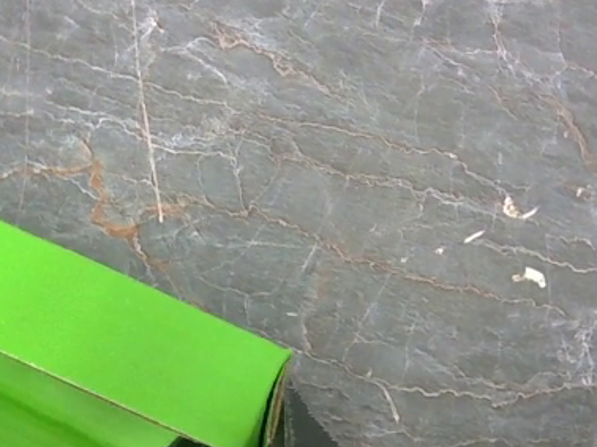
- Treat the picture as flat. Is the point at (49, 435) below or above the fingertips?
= below
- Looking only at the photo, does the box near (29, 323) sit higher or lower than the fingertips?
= higher
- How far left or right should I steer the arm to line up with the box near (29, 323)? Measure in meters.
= left by 0.037
